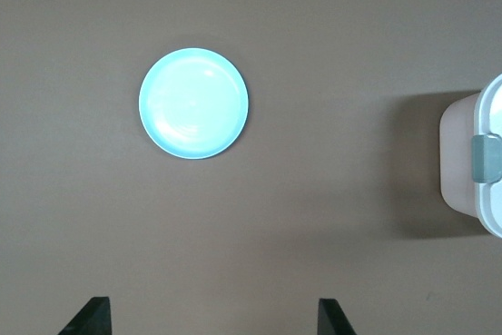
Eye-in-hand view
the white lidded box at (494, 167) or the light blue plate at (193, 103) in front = white lidded box
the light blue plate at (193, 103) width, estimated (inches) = 7
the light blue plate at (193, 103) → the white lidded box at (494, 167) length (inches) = 18
